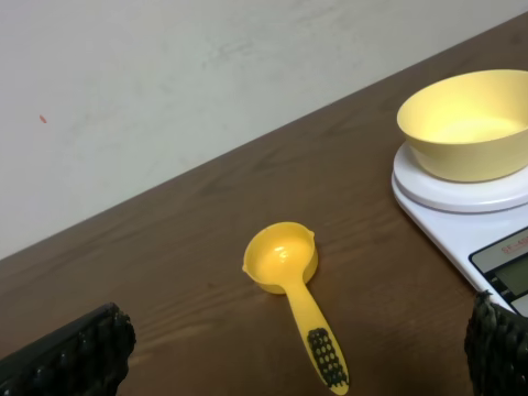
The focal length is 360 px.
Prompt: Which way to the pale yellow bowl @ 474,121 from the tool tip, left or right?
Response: right

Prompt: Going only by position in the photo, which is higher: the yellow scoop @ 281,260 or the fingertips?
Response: the yellow scoop @ 281,260

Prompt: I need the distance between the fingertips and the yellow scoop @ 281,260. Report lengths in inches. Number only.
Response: 8.8

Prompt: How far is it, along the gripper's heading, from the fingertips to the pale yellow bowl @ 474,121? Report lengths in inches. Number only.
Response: 9.8

